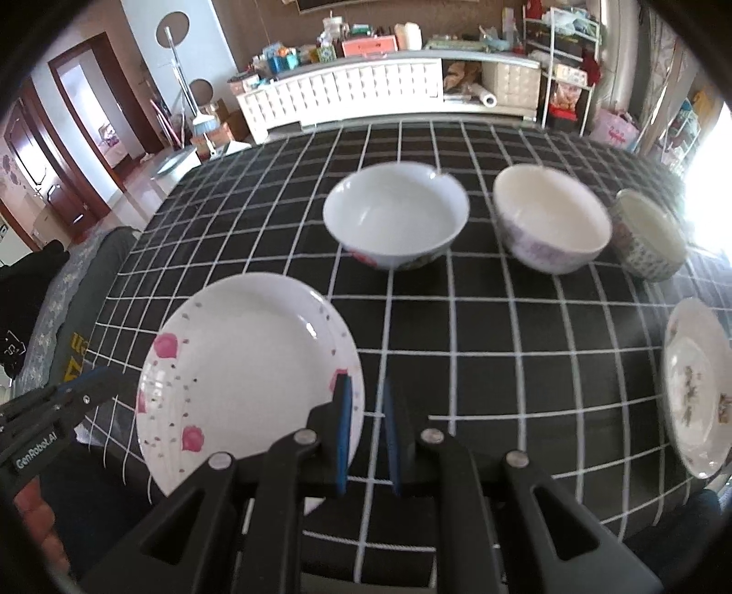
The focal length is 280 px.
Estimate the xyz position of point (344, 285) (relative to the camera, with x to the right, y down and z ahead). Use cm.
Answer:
(-1.9, -2.2, 23.8)

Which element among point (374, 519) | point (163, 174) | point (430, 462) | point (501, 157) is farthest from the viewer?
point (163, 174)

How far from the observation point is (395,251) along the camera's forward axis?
22.7cm

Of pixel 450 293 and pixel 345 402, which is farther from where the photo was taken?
pixel 450 293

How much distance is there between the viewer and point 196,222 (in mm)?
345

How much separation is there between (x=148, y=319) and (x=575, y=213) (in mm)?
475

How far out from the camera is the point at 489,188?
27.5cm

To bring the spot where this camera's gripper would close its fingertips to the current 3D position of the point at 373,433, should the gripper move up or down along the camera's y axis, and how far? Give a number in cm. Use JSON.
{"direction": "down", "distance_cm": 4.5}

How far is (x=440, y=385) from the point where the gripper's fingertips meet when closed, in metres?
0.074

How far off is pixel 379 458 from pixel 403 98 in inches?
64.28

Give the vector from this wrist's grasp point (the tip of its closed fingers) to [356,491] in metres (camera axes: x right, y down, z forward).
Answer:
(-0.008, 0.081, 0.024)

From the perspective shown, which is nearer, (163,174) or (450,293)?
(450,293)

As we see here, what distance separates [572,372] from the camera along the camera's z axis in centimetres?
16.5

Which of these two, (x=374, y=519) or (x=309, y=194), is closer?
(x=374, y=519)

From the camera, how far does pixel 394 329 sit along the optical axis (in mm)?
210

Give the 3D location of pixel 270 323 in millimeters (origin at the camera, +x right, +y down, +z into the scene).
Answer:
(-74, 10, 207)

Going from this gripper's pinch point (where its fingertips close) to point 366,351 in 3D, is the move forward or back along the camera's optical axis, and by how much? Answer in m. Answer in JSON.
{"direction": "forward", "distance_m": 0.075}

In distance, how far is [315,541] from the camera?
0.137m

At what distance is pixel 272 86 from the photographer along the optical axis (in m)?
1.106

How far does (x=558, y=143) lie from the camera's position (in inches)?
12.55

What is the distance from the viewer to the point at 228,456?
0.221ft

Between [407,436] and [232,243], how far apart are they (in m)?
0.302

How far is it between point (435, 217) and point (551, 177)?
128 mm

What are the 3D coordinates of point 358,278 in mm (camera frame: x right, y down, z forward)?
(-6, -28, 239)

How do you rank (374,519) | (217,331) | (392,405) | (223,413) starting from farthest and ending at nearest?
(217,331) → (223,413) → (374,519) → (392,405)
